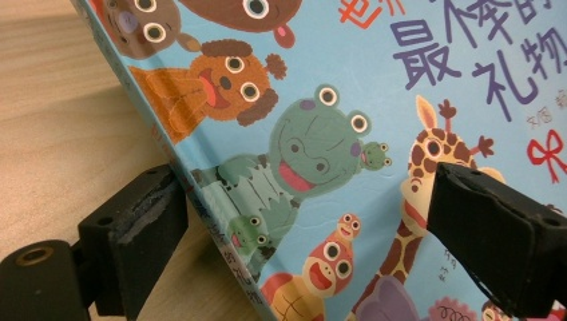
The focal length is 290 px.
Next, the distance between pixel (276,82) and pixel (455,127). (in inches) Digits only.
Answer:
3.3
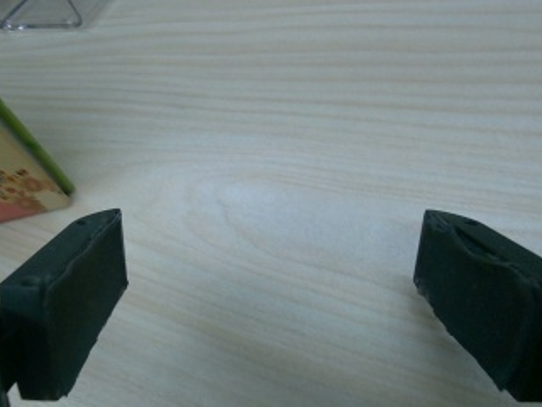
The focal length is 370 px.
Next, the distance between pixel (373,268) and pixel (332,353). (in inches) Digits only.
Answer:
1.1
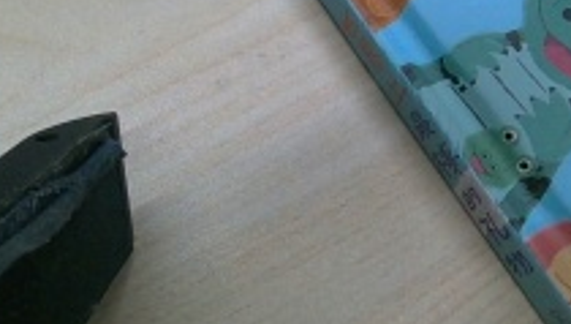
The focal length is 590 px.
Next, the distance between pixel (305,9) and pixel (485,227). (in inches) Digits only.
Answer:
2.3
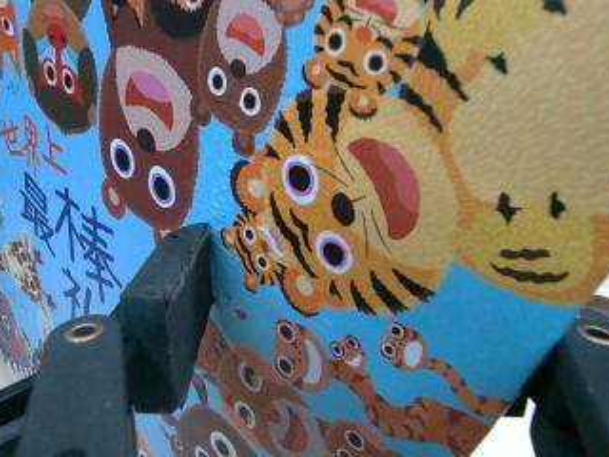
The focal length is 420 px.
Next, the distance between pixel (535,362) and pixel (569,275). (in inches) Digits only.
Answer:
0.6
